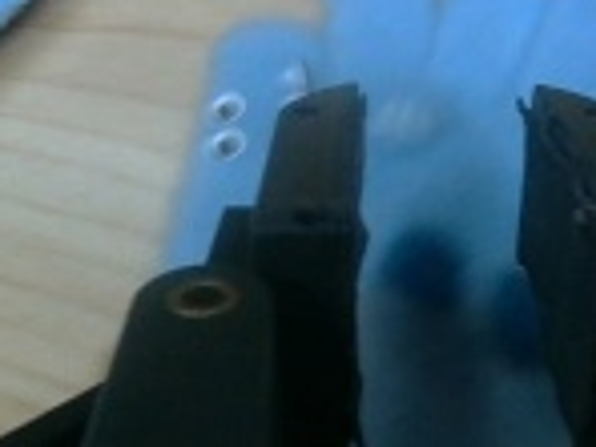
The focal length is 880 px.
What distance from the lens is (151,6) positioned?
0.168 metres

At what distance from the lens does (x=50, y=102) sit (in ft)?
0.530

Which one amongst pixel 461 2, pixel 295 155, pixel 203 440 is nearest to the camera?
pixel 203 440

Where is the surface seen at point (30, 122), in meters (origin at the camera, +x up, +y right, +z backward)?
(0.019, -0.048, -0.160)

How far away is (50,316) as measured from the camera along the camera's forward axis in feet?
0.477

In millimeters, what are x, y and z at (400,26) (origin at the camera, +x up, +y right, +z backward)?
(36, 19, -157)

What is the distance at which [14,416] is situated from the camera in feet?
0.456

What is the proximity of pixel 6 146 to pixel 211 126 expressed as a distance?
37 millimetres

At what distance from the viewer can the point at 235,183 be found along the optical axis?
0.150 metres

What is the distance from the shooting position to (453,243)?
12.7cm

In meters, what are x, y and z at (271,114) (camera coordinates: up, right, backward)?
(0.019, -0.004, -0.154)

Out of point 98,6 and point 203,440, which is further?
point 98,6

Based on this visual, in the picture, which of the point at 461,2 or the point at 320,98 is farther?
the point at 461,2

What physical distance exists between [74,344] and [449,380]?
62 mm

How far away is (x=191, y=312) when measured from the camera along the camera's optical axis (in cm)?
7.3

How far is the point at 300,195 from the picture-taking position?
8.1cm

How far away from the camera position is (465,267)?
12.4 cm

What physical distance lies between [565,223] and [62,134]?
0.101 m

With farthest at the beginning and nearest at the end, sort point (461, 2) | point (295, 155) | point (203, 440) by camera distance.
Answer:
point (461, 2) → point (295, 155) → point (203, 440)

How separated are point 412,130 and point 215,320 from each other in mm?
78

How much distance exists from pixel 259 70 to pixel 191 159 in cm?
2.1
